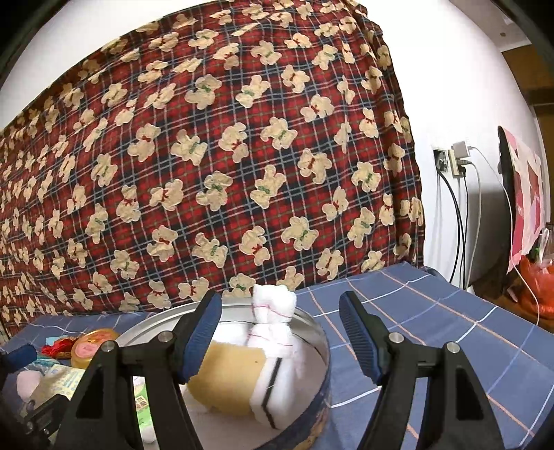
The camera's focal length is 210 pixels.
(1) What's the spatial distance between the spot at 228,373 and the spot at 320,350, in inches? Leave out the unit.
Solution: 3.4
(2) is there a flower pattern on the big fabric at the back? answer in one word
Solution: yes
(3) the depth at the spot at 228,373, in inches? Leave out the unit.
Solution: 6.1
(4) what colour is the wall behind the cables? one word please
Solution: white
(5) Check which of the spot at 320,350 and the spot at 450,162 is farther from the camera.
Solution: spot at 450,162
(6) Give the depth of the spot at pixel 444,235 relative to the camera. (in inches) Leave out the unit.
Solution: 20.4
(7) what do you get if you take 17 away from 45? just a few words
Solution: it's 28
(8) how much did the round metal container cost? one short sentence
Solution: i can't tell its price from the photo.
